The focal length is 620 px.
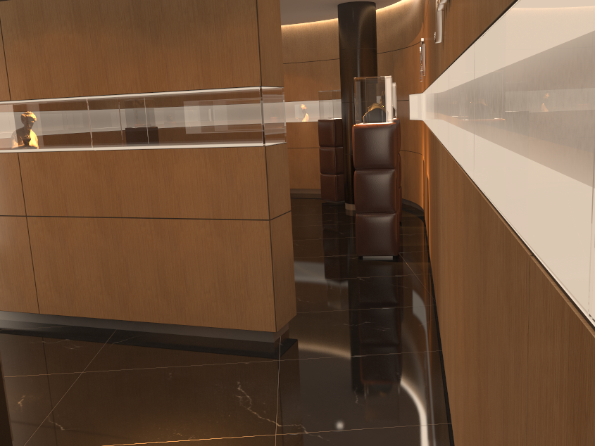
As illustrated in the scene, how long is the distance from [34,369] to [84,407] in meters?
0.83

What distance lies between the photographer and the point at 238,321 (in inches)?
183

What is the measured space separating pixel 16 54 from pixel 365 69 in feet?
20.0

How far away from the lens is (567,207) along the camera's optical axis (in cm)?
74

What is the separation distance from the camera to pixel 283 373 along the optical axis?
160 inches

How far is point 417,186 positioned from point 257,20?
6218 millimetres

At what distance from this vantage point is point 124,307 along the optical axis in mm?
4982

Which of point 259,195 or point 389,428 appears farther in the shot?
point 259,195

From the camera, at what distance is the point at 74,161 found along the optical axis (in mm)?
4886

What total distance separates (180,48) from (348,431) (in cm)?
279

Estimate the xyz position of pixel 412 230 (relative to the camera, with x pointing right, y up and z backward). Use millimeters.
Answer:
(1570, -101, -8480)

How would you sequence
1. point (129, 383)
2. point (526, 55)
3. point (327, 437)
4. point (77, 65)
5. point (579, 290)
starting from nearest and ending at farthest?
point (579, 290)
point (526, 55)
point (327, 437)
point (129, 383)
point (77, 65)

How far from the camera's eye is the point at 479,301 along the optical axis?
5.54 feet

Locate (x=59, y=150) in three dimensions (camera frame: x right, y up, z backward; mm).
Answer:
(-1843, 559, -4926)

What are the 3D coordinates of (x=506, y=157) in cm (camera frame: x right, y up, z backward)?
(41, 13, -121)

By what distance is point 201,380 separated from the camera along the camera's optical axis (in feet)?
13.2

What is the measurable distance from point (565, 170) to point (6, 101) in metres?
5.09

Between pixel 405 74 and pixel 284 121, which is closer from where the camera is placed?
pixel 284 121

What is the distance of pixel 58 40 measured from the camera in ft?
15.5

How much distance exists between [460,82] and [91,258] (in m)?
3.61

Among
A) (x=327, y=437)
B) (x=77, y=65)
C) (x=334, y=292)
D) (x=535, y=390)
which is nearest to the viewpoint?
(x=535, y=390)

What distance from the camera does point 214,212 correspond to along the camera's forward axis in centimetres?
454

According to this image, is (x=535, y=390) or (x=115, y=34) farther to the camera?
(x=115, y=34)
